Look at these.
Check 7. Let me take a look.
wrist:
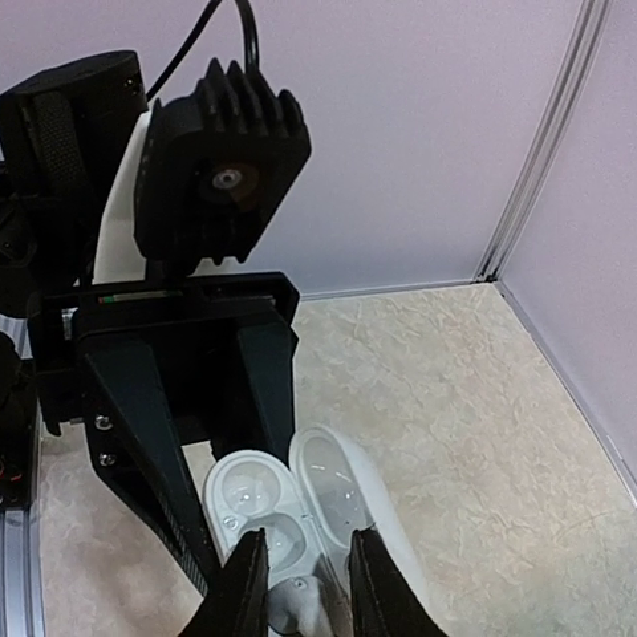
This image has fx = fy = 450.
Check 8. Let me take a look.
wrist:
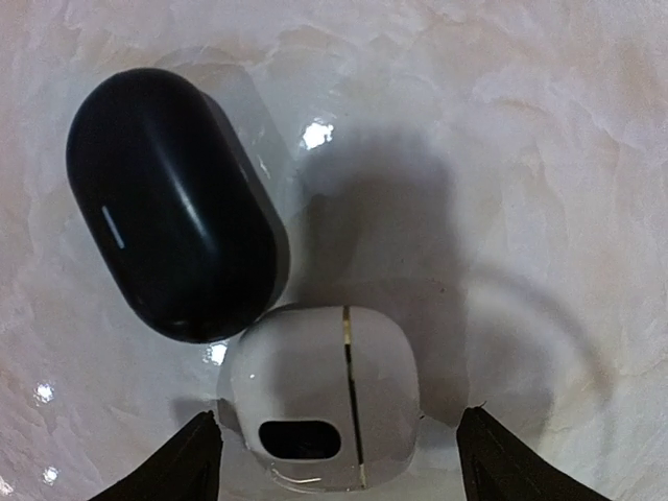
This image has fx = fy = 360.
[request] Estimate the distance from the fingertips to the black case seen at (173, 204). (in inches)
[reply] About 3.0 inches straight-line.
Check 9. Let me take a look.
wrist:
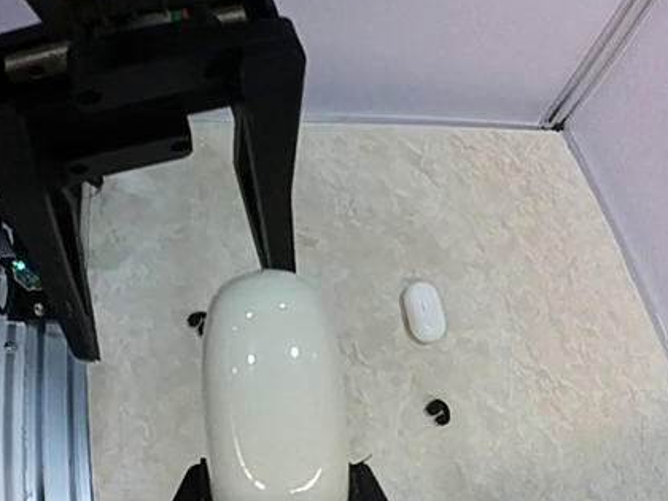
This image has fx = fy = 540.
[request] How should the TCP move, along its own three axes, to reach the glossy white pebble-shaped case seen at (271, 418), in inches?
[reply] Move the gripper 0.1 inches to the left, 1.1 inches up and 0.3 inches back.
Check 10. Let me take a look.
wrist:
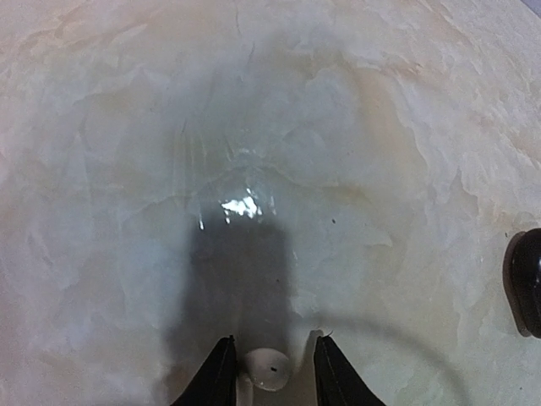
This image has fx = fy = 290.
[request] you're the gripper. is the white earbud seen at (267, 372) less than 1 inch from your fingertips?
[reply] yes
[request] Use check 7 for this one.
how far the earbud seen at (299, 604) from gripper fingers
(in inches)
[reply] Looks like 0.5 inches.
